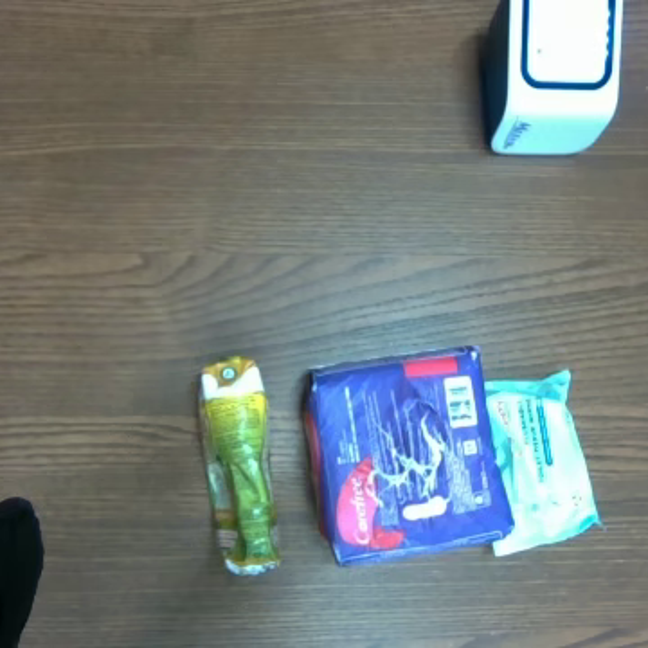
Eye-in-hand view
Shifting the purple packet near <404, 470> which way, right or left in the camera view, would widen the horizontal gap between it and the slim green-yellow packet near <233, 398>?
Right
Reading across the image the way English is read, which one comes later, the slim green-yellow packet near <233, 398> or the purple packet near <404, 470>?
The purple packet
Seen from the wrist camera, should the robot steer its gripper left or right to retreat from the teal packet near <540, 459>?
Left
